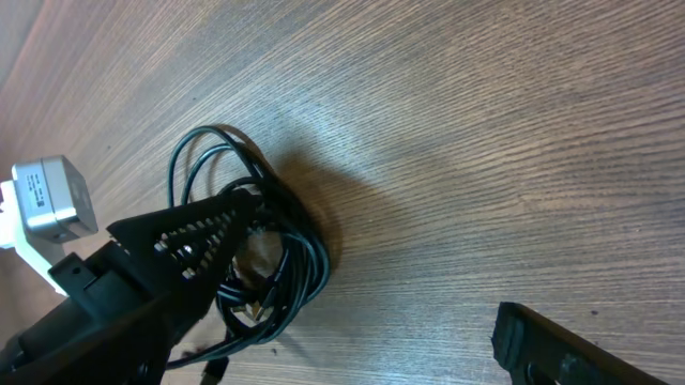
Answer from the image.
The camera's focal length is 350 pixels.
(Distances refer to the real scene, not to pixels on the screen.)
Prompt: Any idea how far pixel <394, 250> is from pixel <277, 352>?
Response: Around 0.152m.

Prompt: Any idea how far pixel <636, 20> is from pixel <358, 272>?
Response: Around 0.186m.

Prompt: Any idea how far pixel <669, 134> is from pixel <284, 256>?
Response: Around 0.217m.

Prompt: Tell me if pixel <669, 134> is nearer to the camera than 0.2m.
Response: Yes.

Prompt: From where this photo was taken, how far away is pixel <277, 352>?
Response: Around 0.290m.

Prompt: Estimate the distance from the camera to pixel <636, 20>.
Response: Around 0.136m.

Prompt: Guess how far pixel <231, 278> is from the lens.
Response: Around 0.290m.

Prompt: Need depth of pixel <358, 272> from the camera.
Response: Around 0.231m.

